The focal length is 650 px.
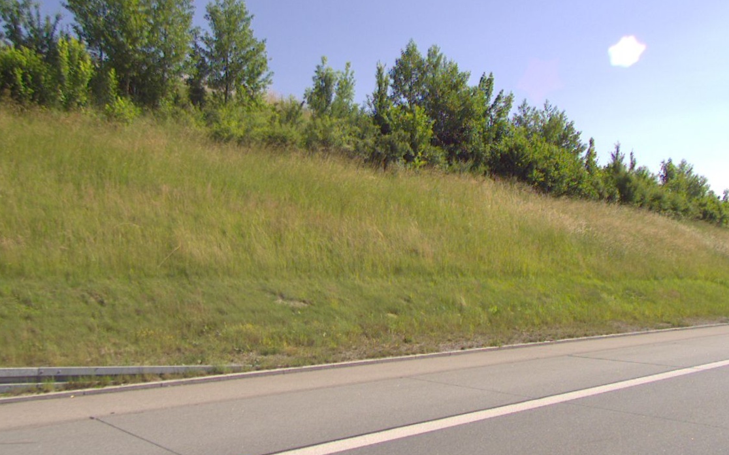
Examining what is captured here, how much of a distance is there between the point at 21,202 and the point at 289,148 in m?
12.5

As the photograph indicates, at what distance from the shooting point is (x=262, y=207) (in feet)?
62.5

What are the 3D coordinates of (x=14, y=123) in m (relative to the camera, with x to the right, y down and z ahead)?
(-8.79, -2.52, 16.01)

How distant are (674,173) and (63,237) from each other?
185ft

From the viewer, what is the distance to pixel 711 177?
61.0 metres

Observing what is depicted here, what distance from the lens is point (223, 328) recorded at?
11851mm

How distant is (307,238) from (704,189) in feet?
175

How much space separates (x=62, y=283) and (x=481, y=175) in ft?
78.9

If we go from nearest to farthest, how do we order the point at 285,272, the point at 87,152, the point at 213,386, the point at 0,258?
the point at 213,386
the point at 0,258
the point at 285,272
the point at 87,152

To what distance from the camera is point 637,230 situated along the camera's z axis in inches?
1361

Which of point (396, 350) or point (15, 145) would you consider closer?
point (396, 350)

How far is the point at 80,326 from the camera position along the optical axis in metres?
10.2

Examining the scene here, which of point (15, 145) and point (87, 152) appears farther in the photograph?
point (87, 152)

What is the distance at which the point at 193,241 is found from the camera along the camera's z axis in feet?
47.4

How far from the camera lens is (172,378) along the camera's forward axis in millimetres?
9127

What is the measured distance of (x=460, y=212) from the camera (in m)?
26.1

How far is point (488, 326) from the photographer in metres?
16.7

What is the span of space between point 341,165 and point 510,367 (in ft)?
50.5

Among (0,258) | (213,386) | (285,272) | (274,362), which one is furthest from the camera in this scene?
(285,272)

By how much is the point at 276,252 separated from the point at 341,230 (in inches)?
147

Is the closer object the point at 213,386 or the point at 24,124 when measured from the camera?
the point at 213,386

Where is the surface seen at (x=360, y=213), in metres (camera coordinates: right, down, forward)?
(-0.15, -0.45, 22.04)

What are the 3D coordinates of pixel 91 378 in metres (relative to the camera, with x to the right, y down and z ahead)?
(-3.69, 1.95, 8.41)
